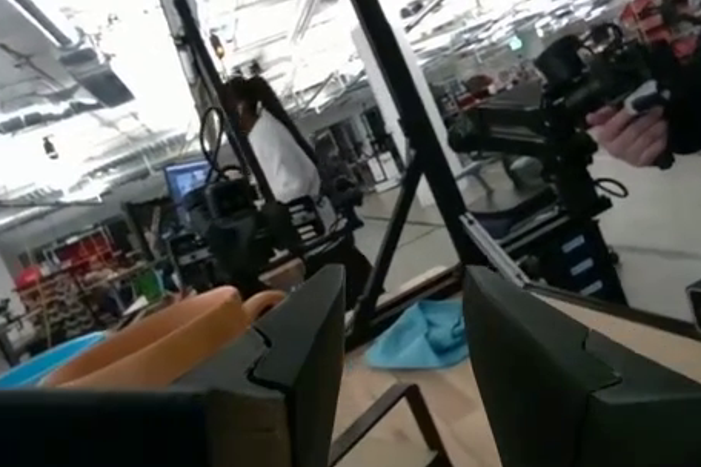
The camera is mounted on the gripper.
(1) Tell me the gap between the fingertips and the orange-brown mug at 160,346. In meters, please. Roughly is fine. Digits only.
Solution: 0.12
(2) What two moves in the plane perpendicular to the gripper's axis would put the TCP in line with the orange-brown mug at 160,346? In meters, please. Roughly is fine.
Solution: left 0.09, down 0.06
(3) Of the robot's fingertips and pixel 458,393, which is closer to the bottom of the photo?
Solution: pixel 458,393
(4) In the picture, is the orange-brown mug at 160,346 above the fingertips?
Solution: no
